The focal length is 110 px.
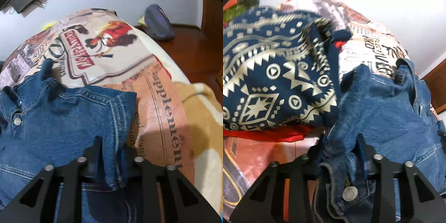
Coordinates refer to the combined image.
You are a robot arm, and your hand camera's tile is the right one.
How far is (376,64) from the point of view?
0.738 ft

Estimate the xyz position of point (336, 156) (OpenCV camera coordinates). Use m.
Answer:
(0.001, 0.041, 0.090)

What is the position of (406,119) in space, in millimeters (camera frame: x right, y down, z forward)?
(118, 14, 145)

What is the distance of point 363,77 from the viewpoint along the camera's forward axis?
140 millimetres

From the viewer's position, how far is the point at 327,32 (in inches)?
3.75

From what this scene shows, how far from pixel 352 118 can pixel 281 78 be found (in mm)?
79

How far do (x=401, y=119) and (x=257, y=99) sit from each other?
18.2 centimetres

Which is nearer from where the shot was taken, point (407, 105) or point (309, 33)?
point (309, 33)

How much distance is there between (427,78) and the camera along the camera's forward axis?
1.320m

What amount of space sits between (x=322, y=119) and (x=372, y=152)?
5.4 centimetres

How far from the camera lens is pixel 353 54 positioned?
23.0cm

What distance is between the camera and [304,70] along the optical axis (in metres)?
0.092

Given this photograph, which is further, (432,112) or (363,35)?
(363,35)

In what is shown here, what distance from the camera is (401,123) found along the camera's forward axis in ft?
0.443

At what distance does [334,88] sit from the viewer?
97 mm

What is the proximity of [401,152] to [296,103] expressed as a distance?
0.464 ft

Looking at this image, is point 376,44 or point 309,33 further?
point 376,44
